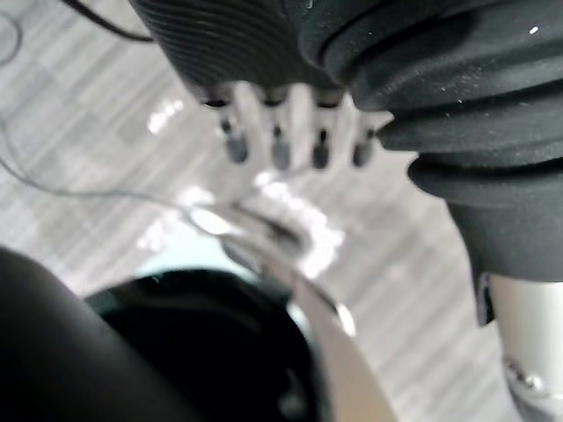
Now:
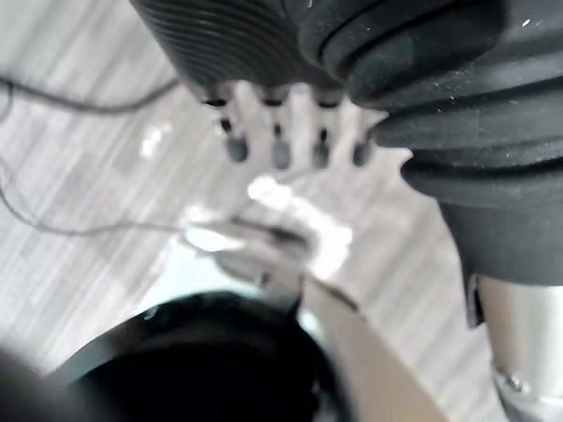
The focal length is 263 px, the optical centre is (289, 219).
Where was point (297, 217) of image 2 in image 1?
[294, 215]
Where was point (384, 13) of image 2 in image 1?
on the gripper
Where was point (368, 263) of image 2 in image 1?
[354, 267]
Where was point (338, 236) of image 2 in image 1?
[330, 238]
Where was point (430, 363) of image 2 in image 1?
[395, 368]
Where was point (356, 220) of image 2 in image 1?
[349, 224]
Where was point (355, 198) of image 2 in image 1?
[352, 204]
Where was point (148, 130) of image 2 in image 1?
[159, 102]
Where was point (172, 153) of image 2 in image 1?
[182, 130]
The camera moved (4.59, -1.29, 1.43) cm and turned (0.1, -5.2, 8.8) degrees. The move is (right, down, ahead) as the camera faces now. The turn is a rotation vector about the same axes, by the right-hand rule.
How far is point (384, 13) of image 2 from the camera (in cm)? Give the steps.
In image 1: it moves with the camera, so can't triangulate
Depth: about 5.2 cm
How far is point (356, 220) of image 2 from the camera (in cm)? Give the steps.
In image 1: (349, 224)
Lens distortion: small
With the camera's turn undone = (349, 224) rotated by (-0.1, 5.2, -8.8) degrees = (375, 213)
Parallax in x = 375 - 356 = 19 px
Pixels from centre = 375 - 289 = 86 px
Depth = (focal length * move right - pixels from centre * move ahead) / parallax = (263 * 4.59 - 86 * 1.43) / 19 = (1207.17 - 122.98) / 19 = 1084.19 / 19 = 57.1 cm
